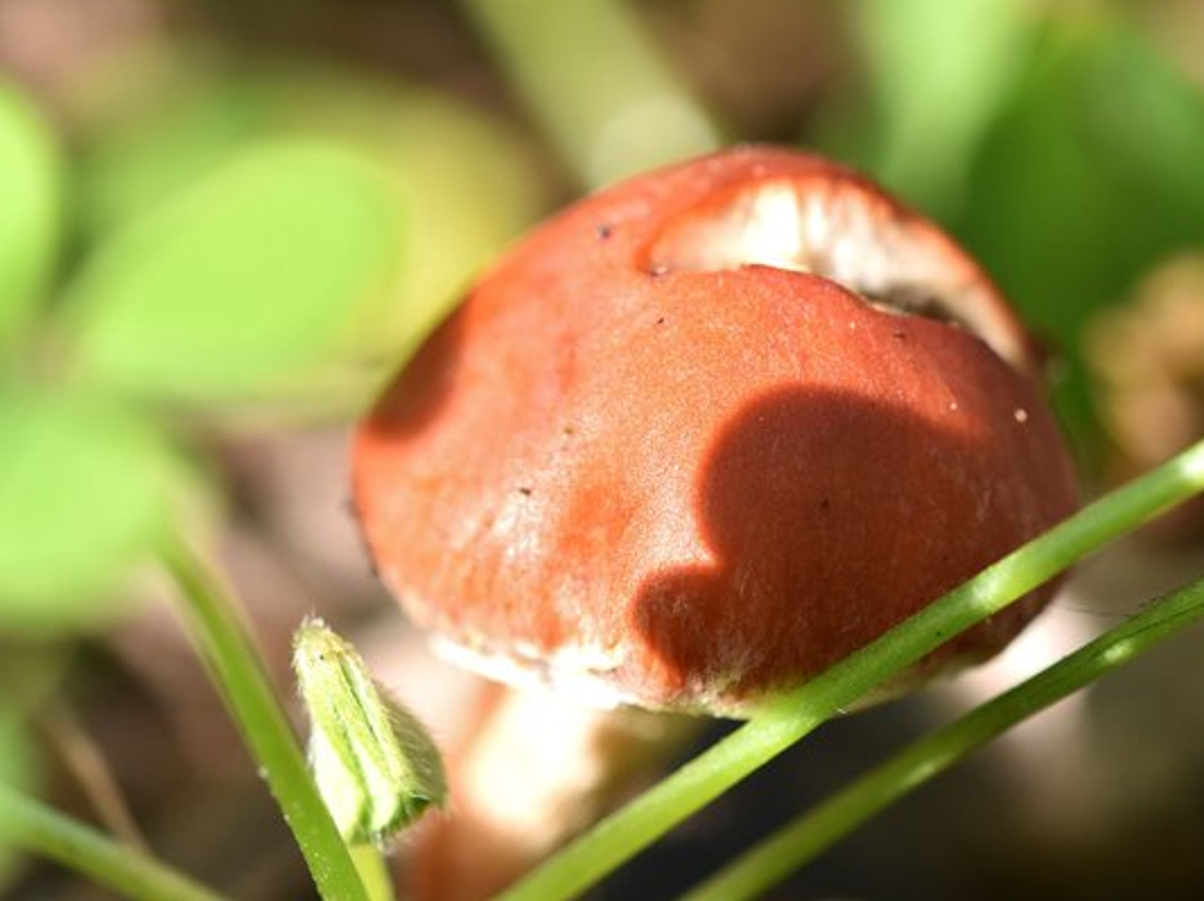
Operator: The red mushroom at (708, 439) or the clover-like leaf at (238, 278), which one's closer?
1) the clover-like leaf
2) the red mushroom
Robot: 2
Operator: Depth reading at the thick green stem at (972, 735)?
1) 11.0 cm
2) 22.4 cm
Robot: 1
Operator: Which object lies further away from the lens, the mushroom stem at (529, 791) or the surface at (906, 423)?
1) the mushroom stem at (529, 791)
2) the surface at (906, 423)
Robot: 1
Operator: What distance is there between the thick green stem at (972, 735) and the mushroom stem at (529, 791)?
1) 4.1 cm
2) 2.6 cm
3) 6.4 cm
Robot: 2
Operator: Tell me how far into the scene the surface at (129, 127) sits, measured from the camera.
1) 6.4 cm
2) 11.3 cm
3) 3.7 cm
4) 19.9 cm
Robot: 4
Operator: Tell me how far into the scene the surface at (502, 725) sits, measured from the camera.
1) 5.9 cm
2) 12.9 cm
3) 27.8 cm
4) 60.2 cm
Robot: 2
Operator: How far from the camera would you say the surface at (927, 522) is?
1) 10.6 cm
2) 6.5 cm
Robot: 1
